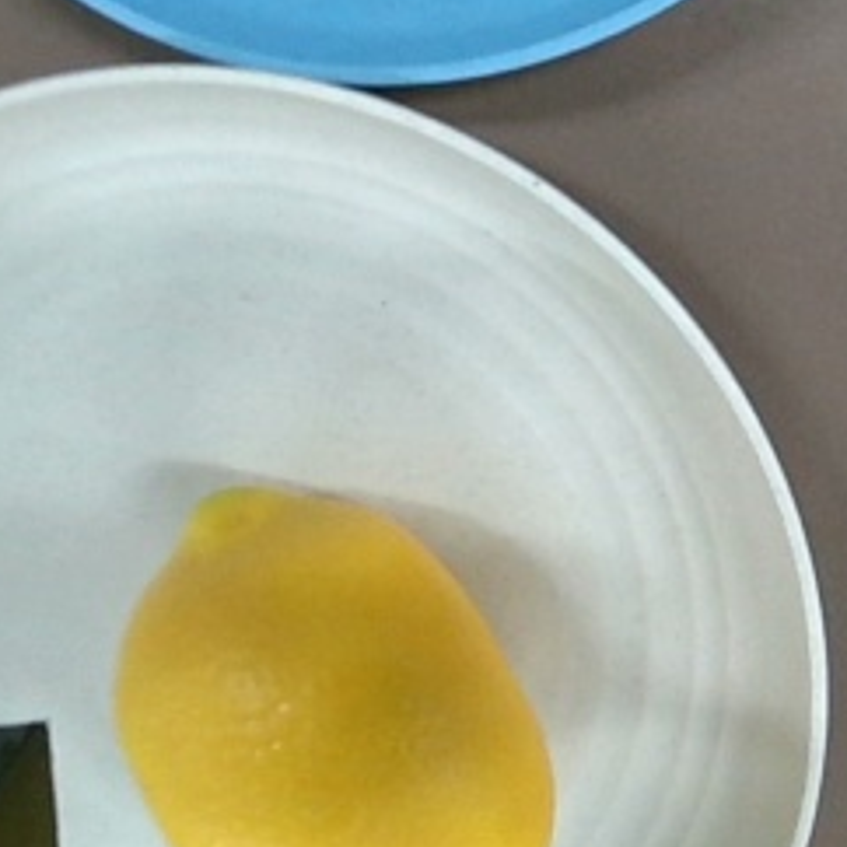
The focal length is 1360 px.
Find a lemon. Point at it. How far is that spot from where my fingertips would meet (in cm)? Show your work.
Where the fingertips would meet: pixel (455, 743), depth ≈ 16.4 cm
Lemon: pixel (330, 733), depth ≈ 20.8 cm
Ahead = object depth - fingertip depth = 20.8 - 16.4 = 4.4 cm
Right of the fingertips ≈ -2.2 cm
Down from the fingertips ≈ 1.5 cm
Distance = √(ahead² + right² + down²) = √(4.4² + (-2.2)² + 1.5²) = 5.1 cm
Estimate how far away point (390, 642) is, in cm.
21.6
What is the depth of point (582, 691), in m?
0.259
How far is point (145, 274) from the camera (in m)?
0.256
